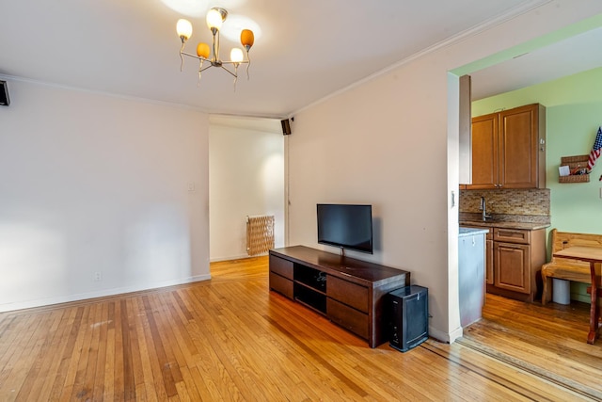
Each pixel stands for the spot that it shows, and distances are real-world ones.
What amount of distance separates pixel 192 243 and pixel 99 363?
219cm

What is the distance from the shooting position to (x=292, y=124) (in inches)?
183

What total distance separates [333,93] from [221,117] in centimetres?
197

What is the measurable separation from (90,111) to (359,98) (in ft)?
10.9

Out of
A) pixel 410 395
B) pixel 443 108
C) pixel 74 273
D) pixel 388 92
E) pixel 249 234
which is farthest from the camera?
pixel 249 234

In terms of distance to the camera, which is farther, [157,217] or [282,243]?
[282,243]

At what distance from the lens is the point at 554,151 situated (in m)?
3.59

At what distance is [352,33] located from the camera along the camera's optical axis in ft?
7.69

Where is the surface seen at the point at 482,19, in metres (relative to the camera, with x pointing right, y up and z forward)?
(1.33, 1.34, 2.13)

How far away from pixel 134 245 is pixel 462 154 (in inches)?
160

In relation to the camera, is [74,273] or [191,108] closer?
[74,273]

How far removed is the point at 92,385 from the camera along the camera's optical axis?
198 centimetres

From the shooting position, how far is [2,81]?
10.2ft

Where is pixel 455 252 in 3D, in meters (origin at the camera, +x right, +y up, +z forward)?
(1.37, -0.46, 2.56)

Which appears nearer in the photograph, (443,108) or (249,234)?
(443,108)

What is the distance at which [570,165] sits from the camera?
3.46 meters

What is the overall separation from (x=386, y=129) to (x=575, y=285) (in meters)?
2.91

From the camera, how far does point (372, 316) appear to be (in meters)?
2.45

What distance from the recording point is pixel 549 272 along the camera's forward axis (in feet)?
10.9

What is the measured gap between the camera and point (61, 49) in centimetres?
260

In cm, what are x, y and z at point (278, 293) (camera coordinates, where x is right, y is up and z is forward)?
(-29, -121, 379)

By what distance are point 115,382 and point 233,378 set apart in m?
0.81

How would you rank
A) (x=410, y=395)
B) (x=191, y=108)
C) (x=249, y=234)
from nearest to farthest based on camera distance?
(x=410, y=395) → (x=191, y=108) → (x=249, y=234)
